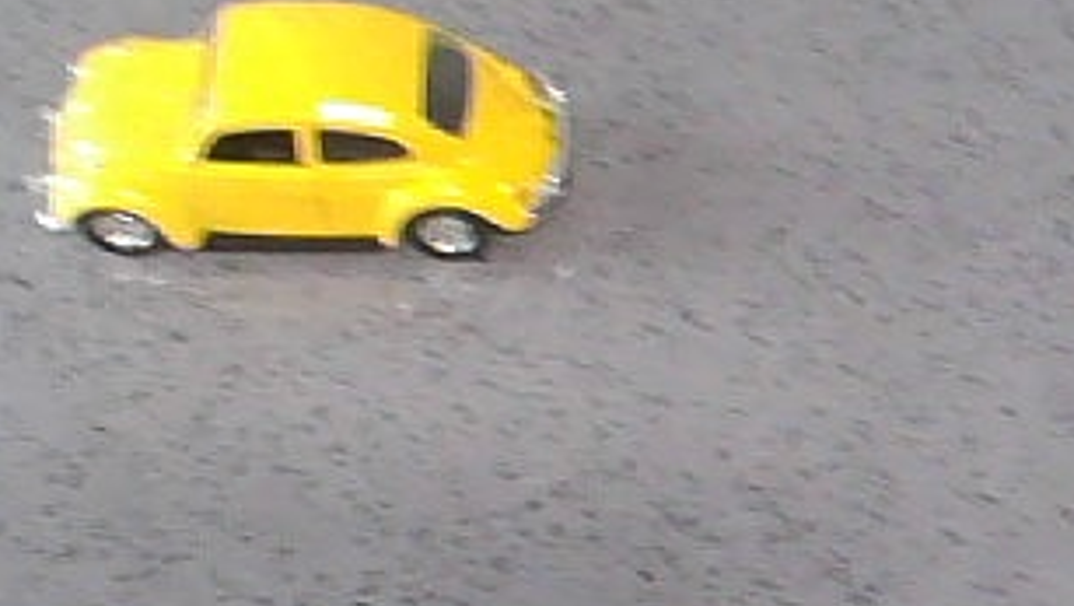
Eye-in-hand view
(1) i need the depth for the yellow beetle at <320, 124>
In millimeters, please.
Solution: Its depth is about 340 mm.
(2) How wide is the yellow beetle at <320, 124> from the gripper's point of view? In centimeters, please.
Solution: Close to 4.7 cm.
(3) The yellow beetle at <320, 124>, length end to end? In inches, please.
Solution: around 4.2 in
